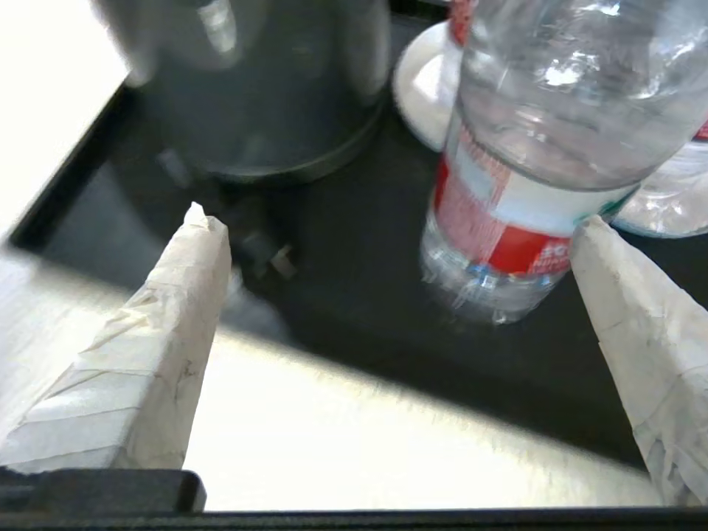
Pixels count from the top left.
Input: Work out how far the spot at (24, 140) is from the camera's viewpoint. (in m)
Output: 0.294m.
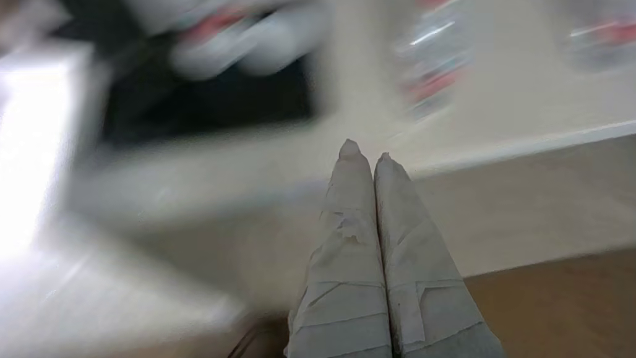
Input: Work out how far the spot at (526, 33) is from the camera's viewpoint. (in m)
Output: 0.598m.
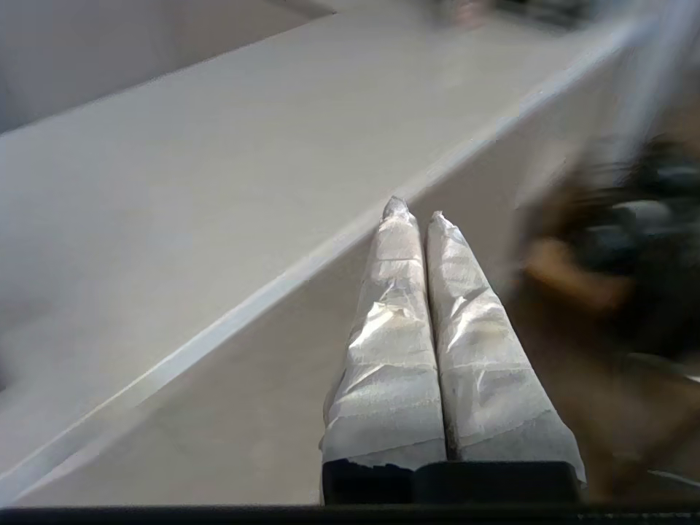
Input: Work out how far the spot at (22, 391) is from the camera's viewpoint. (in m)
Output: 0.468m.
